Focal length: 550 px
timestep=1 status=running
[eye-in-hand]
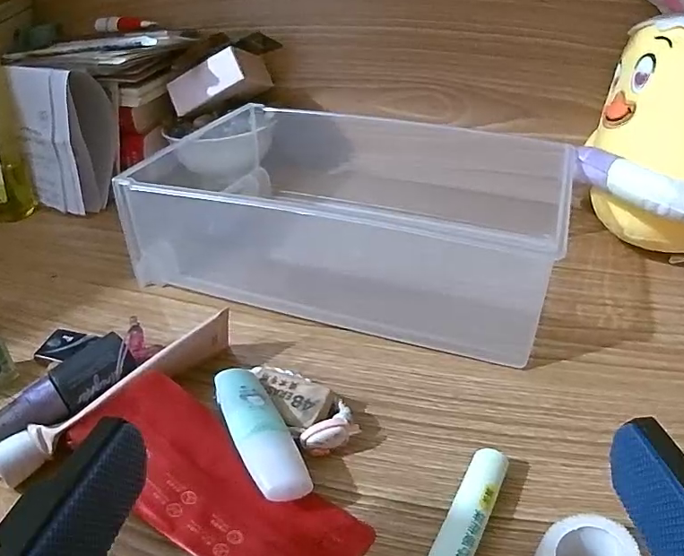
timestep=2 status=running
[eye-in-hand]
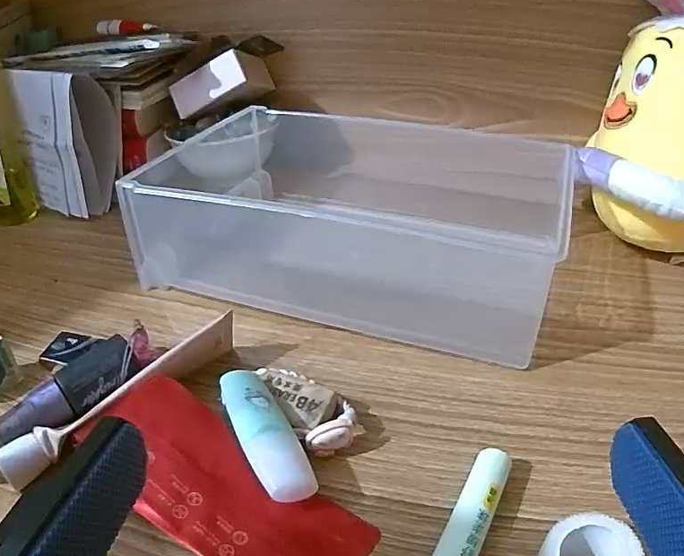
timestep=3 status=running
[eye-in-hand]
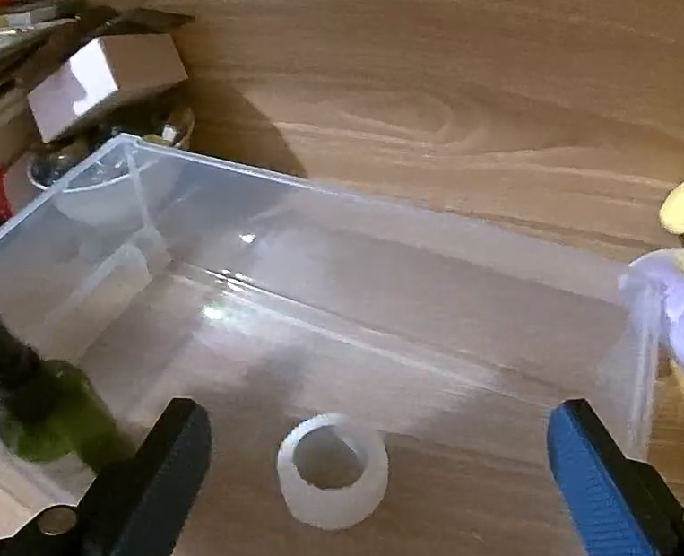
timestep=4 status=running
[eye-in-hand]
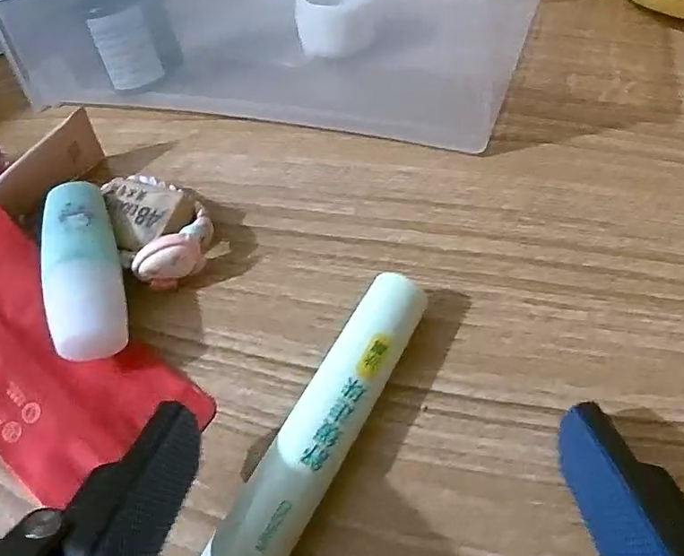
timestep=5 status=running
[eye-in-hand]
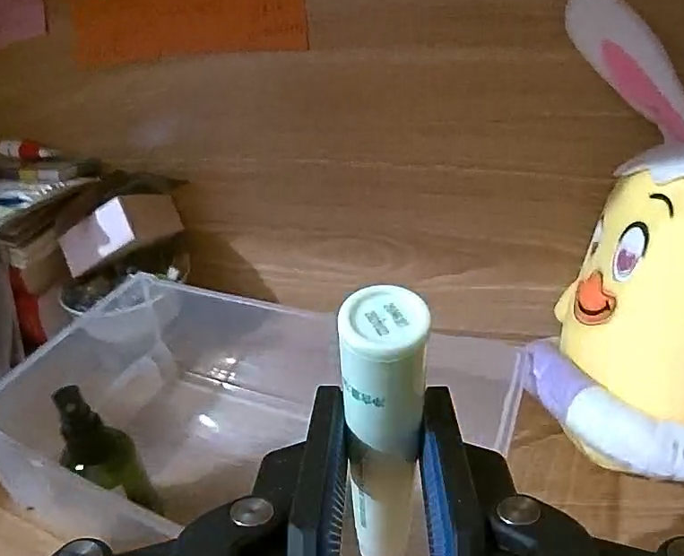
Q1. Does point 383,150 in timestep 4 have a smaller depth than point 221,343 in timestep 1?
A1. Yes.

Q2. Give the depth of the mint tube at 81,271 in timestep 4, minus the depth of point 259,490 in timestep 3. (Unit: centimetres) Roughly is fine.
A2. -6cm.

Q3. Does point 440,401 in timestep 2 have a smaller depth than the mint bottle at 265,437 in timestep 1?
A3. No.

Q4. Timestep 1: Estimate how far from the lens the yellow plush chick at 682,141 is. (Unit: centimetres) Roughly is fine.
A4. 29cm.

